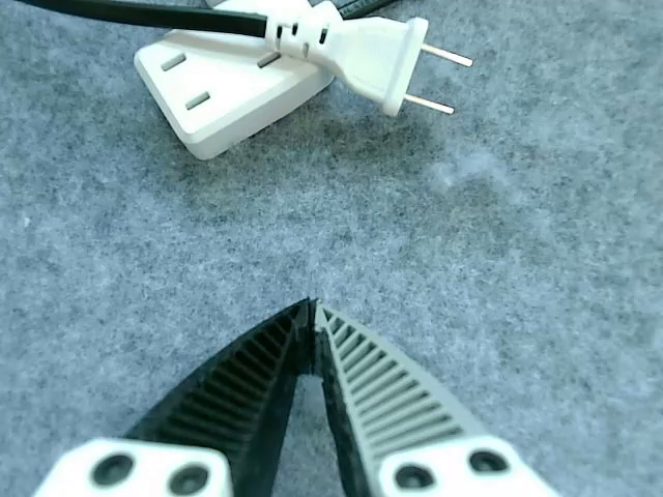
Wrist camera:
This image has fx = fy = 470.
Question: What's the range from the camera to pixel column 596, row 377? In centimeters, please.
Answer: 12.7 centimeters

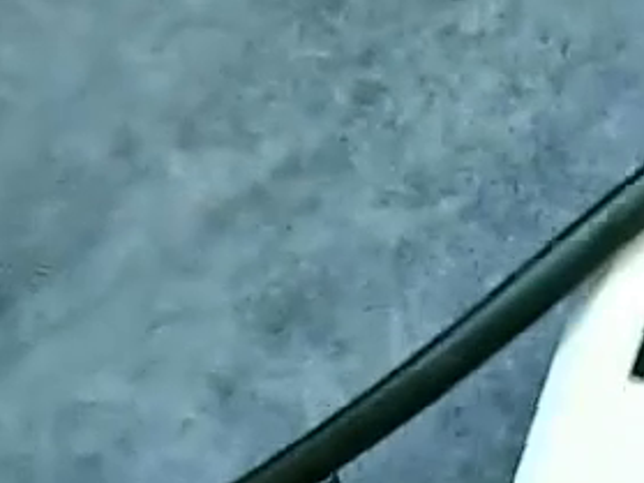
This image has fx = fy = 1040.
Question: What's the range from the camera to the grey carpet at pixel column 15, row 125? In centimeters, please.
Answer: 14.6 centimeters

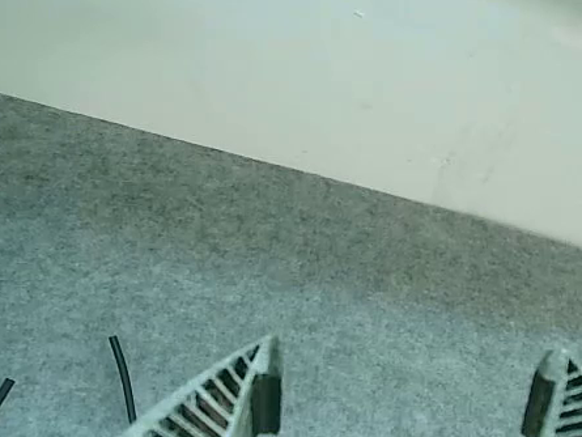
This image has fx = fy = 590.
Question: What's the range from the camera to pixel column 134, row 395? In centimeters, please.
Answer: 35.8 centimeters

